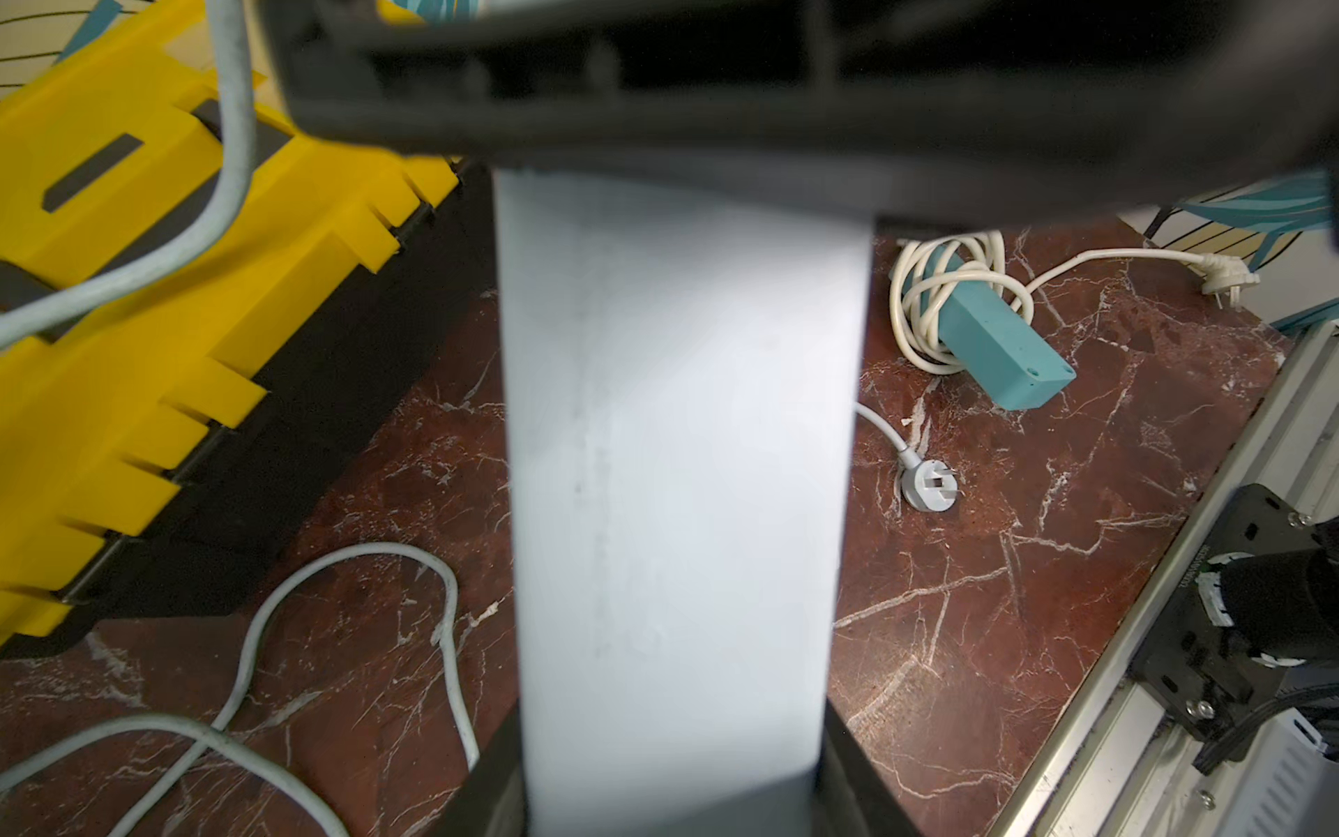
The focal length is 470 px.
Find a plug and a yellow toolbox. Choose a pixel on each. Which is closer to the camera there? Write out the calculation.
Plug: at (927, 480), depth ≈ 35.7 cm
Yellow toolbox: at (132, 390), depth ≈ 19.9 cm
Compare the depths: 19.9 < 35.7
Answer: yellow toolbox
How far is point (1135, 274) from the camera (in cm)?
46.8
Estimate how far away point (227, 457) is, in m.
0.235
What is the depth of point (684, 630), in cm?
6.3
